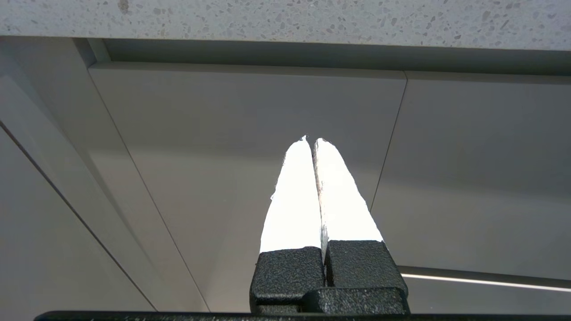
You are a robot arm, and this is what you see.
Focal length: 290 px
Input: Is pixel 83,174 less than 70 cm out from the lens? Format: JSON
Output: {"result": true}
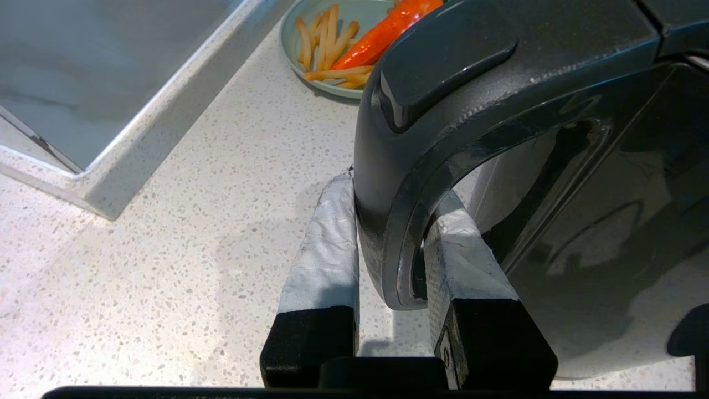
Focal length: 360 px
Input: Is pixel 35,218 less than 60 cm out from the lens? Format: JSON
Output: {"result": true}
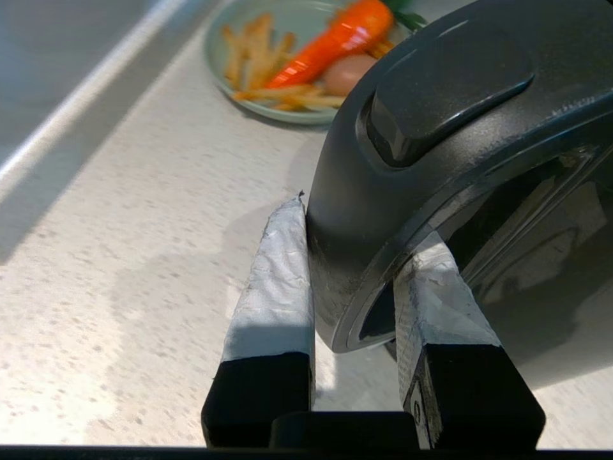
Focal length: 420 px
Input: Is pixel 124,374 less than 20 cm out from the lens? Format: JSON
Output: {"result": false}
